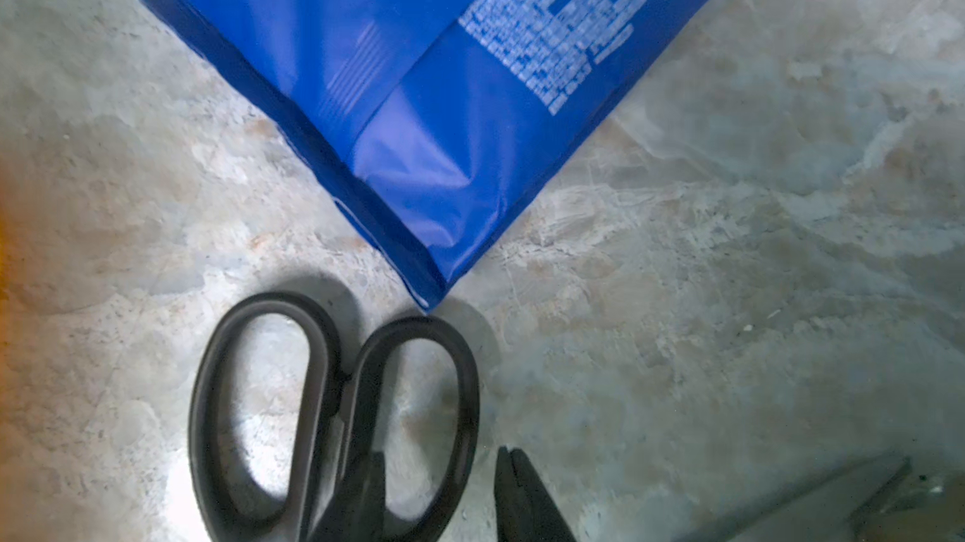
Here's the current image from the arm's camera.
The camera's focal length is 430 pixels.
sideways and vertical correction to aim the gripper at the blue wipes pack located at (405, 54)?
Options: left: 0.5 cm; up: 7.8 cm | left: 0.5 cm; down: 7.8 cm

left: 0.5 cm; up: 7.8 cm

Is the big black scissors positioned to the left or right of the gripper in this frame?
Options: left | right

left

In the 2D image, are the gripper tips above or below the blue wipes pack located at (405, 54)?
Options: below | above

below

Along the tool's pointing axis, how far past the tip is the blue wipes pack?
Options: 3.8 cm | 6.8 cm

3.8 cm

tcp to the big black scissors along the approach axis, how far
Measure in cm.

1.9 cm

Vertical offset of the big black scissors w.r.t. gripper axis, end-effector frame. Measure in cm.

Up: 0.8 cm

